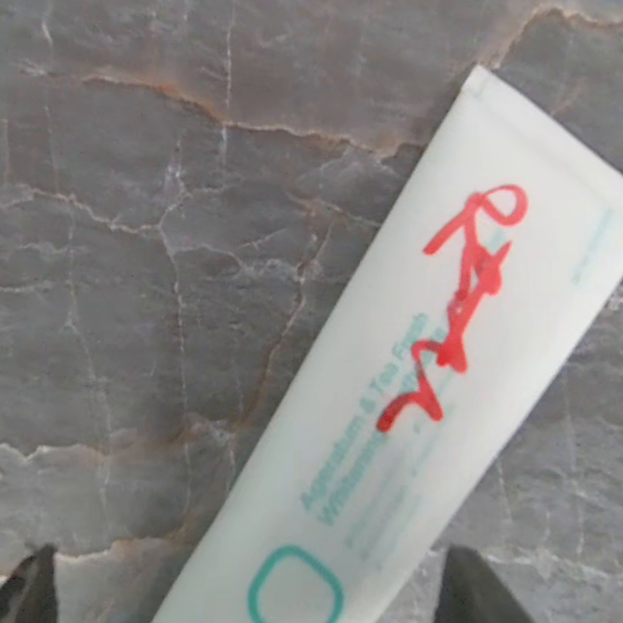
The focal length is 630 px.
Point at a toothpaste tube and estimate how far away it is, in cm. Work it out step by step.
Location: (384, 403)
Endpoints: (258, 443), (429, 545)
Size in pixels = √((429 - 258)² + (545 - 443)²) = 199 px
Real size ≈ 3.5 cm
Depth = focal length · real size / size in pixels = 630 · 3.5 / 199 = 11.1 cm
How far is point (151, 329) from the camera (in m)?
0.130
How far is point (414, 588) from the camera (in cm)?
13.1
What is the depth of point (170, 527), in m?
0.129
